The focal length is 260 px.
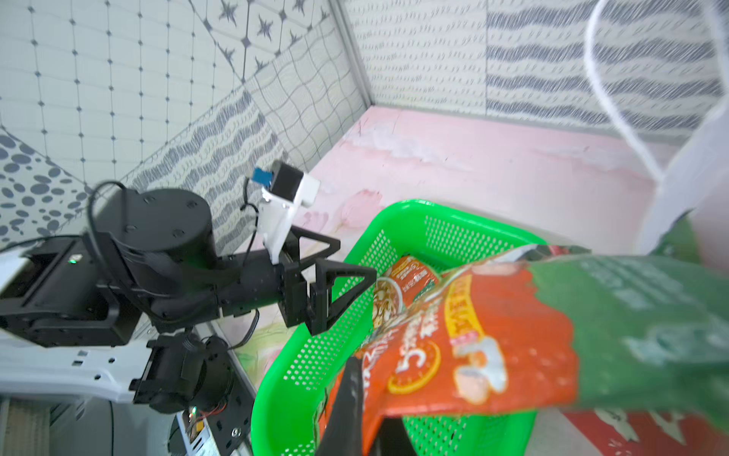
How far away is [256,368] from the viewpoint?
456 millimetres

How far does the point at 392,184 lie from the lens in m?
0.597

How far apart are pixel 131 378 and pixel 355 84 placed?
834 millimetres

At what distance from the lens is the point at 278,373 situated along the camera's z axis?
0.335m

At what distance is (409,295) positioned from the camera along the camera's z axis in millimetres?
364

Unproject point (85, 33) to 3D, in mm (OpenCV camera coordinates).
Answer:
(-444, -284, 410)

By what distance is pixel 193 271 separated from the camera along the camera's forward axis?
19.1 centimetres

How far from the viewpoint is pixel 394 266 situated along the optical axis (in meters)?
0.415

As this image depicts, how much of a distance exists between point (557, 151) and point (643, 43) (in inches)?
6.72

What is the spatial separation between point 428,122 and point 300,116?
357mm

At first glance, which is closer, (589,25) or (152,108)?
(589,25)

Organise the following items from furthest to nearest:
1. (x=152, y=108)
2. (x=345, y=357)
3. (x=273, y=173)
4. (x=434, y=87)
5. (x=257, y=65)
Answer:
(x=434, y=87) > (x=257, y=65) > (x=152, y=108) > (x=345, y=357) > (x=273, y=173)

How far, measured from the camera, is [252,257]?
10.03 inches

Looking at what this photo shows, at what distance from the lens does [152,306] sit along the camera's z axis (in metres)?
0.208

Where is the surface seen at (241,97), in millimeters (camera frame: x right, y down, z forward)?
(-283, -277, 602)

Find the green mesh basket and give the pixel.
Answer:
(315, 355)

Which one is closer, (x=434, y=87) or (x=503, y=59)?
(x=503, y=59)

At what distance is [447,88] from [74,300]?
0.742m
